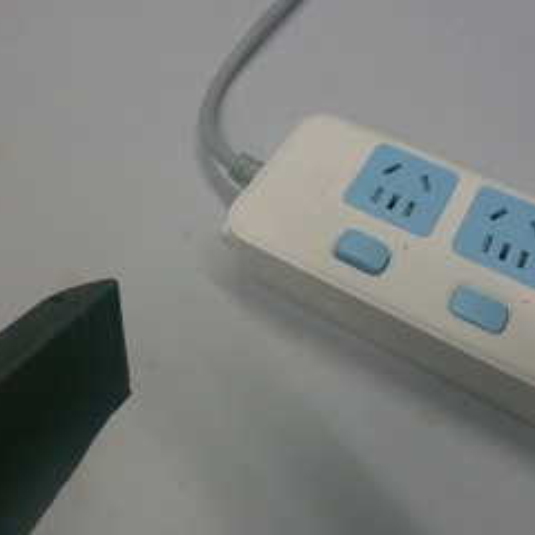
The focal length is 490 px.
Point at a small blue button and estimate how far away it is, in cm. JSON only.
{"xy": [362, 250], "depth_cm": 16.3}
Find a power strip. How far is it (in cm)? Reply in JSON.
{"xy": [455, 268], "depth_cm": 16.2}
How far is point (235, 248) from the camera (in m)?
0.18
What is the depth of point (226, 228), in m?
0.18
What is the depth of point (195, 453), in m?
0.16
